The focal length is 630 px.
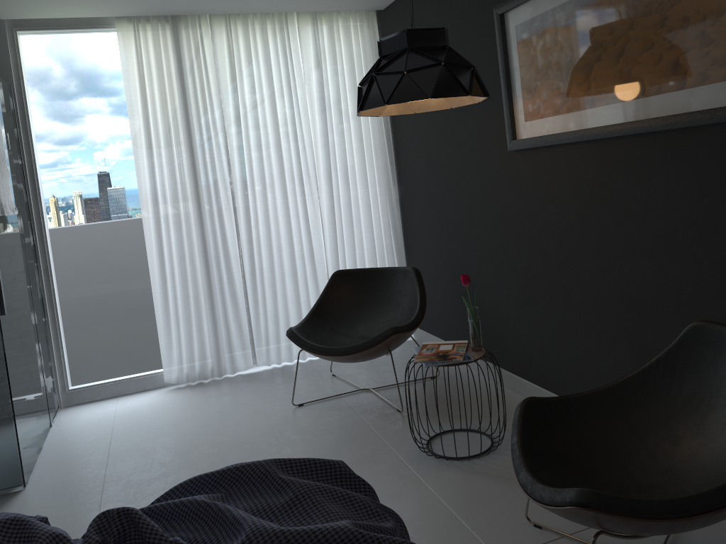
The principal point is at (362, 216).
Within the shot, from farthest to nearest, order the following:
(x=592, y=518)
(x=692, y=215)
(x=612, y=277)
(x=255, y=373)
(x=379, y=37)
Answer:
(x=379, y=37), (x=255, y=373), (x=612, y=277), (x=692, y=215), (x=592, y=518)

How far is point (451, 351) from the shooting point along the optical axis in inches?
113

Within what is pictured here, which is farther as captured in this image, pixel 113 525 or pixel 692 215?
pixel 692 215

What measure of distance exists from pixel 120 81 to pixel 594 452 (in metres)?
3.65

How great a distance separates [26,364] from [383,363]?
7.11 ft

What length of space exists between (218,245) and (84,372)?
121 centimetres

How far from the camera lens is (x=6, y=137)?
11.8ft

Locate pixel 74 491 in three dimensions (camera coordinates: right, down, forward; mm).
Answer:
(-1326, 1267, 2882)

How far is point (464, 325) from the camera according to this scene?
13.1 ft

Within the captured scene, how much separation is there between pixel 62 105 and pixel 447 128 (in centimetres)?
251

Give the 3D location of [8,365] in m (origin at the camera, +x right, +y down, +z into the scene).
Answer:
(-1.67, 0.70, 2.95)

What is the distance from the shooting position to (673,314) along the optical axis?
2.33 metres

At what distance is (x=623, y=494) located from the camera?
185 centimetres

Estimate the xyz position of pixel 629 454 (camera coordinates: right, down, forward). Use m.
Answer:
(0.86, 0.77, 2.01)

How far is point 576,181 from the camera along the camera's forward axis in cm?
277

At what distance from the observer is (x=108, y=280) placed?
13.9ft

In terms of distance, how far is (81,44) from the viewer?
4139 millimetres

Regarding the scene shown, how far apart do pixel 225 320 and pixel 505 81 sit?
98.3 inches

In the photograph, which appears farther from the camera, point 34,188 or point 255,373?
point 255,373

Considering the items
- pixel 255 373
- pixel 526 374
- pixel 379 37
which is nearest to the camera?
pixel 526 374

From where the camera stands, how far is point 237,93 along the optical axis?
429cm

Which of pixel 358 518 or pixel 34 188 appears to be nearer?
pixel 358 518

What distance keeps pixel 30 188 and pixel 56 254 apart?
46 cm
